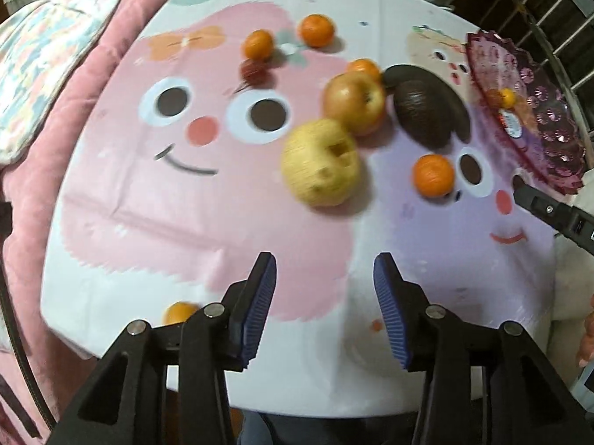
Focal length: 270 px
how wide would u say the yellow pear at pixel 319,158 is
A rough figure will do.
63 millimeters or so.
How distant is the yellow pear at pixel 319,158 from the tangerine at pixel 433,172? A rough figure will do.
About 118 millimeters apart.
